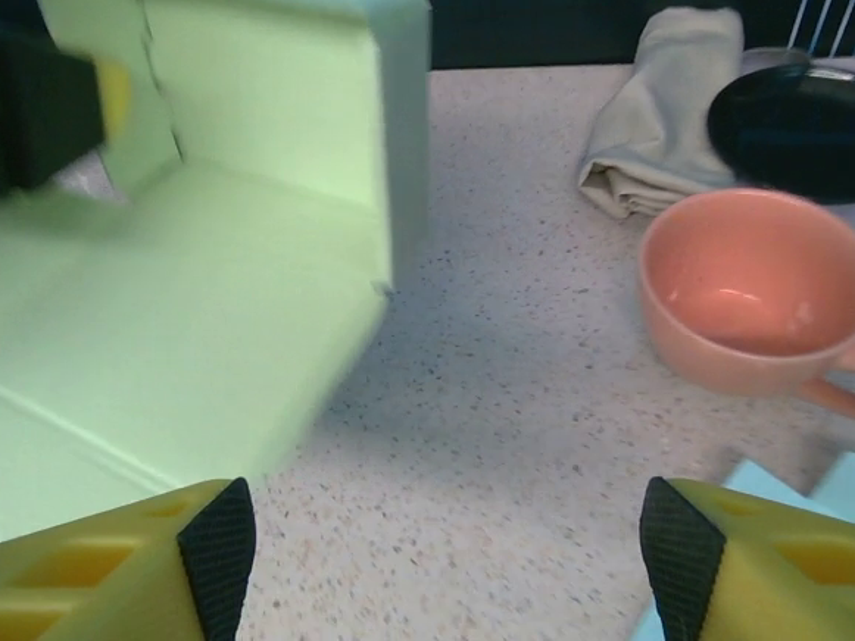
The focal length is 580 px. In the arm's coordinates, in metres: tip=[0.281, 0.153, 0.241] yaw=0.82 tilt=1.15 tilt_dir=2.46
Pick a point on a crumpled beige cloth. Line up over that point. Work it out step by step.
Crumpled beige cloth: pixel (657, 119)
Where the gripper would land: below the image
Offset right in the image ≈ 0.133 m
Offset up in the image ≈ 0.344 m
Image right, in the arm's axes = (cos(yaw), sin(yaw)) = (cos(0.82), sin(0.82)) = (0.682, 0.731)
Image up, in the arm's axes = (-sin(yaw), cos(yaw)) = (-0.731, 0.682)
Move = offset right × image right + offset up × image up = 0.133 × (0.682, 0.731) + 0.344 × (-0.731, 0.682) = (-0.161, 0.332) m
Target = tip + move = (0.281, 0.153) + (-0.161, 0.332) = (0.120, 0.485) m
Distance to move = √((-0.161)² + 0.332²) = 0.369 m
Lined up before the move (within 0.02 m)? 0.369 ≥ 0.02, so no
